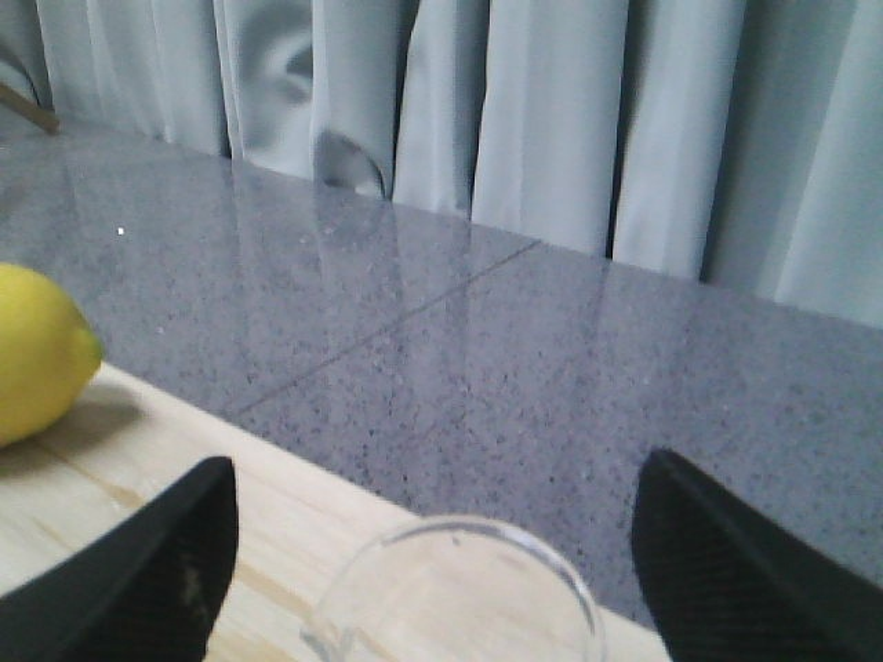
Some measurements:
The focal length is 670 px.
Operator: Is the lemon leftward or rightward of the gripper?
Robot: left
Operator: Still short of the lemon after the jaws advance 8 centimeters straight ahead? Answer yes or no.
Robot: yes
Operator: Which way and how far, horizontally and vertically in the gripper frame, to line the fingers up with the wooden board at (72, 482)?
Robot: left by 12.6 centimeters, down by 6.2 centimeters
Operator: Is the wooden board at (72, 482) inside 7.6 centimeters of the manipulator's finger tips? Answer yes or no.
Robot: no
